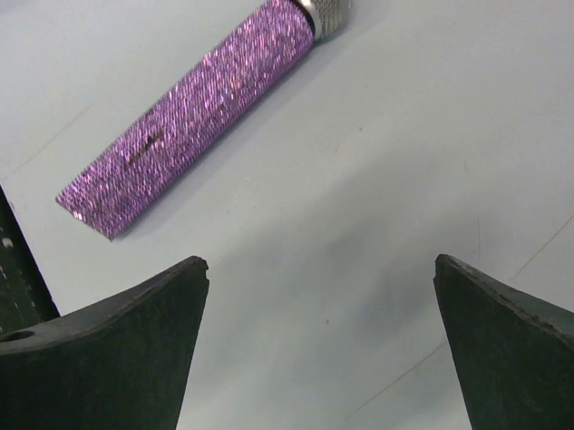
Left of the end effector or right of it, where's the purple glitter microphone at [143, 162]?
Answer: Left
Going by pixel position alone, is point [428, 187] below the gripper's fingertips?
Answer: No
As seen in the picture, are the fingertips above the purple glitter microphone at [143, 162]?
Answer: No
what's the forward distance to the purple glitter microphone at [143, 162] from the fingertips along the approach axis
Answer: Roughly 0.077 m
